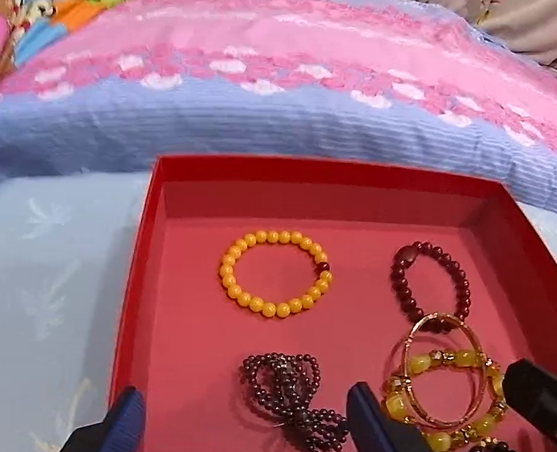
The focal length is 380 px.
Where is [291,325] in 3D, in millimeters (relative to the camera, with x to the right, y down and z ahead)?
(7, 52, 195)

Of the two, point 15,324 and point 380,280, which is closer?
point 15,324

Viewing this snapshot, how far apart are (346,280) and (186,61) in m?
0.287

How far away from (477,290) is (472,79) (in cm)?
42.6

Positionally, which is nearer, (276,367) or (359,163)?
(276,367)

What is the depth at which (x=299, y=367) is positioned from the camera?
0.171 m

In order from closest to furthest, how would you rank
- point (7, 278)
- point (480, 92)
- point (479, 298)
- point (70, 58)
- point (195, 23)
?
point (7, 278), point (479, 298), point (70, 58), point (480, 92), point (195, 23)

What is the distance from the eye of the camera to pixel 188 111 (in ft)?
1.002

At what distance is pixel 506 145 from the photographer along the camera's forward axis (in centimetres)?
34.3

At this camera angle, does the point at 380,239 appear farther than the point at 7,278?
Yes

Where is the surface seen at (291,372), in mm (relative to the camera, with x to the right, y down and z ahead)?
(7, 67, 166)

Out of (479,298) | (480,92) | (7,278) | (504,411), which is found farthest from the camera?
(480,92)

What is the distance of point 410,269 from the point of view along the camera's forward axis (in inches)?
9.37

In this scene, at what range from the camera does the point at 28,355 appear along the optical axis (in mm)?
160

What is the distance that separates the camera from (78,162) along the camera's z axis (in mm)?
310

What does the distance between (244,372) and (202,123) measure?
217 mm

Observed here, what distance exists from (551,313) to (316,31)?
0.499 metres

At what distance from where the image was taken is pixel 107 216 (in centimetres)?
24.4

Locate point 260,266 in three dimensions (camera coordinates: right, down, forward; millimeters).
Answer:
(-10, 24, 223)

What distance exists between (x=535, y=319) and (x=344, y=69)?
0.326 metres

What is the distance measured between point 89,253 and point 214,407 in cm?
12.8

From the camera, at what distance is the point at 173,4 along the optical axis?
24.54 inches

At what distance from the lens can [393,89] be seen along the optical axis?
0.387 metres
